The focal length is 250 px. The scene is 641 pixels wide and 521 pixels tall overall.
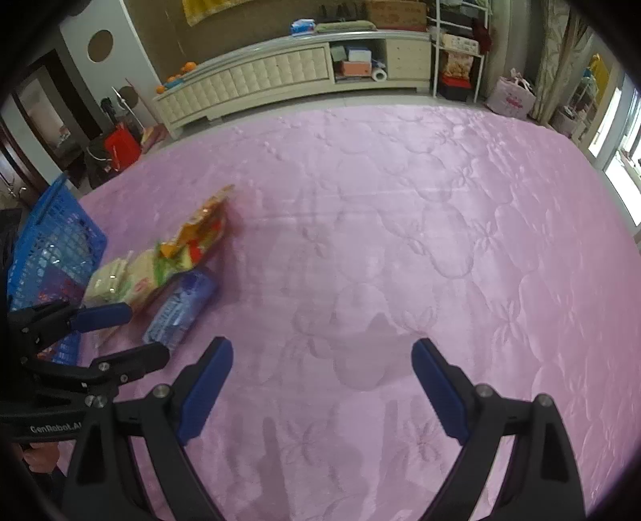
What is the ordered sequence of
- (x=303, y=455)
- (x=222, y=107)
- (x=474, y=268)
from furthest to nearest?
(x=222, y=107) > (x=474, y=268) > (x=303, y=455)

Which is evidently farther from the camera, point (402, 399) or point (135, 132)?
point (135, 132)

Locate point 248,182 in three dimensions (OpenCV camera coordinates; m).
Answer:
(-0.076, -0.092, 0.234)

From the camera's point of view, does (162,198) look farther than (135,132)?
No

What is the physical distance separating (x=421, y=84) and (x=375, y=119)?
1.292 meters

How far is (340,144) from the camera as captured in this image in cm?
24.2

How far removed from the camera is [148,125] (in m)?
1.331

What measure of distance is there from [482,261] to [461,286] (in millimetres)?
31

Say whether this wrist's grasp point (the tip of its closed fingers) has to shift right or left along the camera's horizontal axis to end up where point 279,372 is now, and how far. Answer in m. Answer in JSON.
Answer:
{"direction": "left", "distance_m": 0.029}

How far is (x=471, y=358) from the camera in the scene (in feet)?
0.432

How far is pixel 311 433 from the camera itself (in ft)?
0.413

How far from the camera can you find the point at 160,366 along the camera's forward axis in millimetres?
122

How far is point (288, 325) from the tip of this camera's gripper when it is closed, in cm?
3.9

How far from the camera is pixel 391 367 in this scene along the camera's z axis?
0.139 meters

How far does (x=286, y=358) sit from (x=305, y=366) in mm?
14

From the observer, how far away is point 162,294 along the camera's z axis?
17.9 centimetres

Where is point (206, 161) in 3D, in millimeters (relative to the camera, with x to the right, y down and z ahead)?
(-153, -147, 275)

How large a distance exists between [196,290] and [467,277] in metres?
0.201

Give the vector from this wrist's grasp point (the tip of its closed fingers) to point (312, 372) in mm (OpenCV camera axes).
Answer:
(-7, 26, 15)

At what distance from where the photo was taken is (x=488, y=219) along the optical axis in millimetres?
176

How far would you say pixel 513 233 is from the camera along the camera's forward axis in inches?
6.55

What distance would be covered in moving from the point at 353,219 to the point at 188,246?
0.140 m

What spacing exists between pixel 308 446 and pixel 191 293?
0.441 feet

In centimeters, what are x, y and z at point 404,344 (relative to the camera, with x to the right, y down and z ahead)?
(5.2, 4.5, 14.4)

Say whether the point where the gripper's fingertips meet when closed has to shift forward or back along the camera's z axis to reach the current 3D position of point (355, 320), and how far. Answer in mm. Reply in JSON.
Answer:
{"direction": "forward", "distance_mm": 27}

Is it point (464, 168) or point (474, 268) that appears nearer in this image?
point (474, 268)

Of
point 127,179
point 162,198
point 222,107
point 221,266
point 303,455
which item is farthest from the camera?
point 222,107
